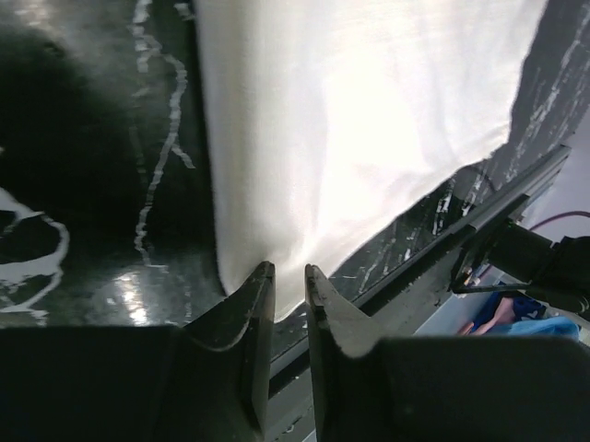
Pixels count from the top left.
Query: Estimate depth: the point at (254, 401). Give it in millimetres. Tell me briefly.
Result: The camera is separated from the point at (254, 401) by 89 mm.
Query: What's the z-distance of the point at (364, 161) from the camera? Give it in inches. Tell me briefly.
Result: The point at (364, 161) is at a depth of 7.0 in.
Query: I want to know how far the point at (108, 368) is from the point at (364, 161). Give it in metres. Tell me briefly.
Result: Between the point at (108, 368) and the point at (364, 161), the distance is 0.161 m.
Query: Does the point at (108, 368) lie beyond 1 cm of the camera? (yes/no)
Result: Yes
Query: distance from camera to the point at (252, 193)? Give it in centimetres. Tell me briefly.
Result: The estimated depth of the point at (252, 193) from the camera is 13.5 cm.
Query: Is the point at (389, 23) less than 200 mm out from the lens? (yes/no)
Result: Yes
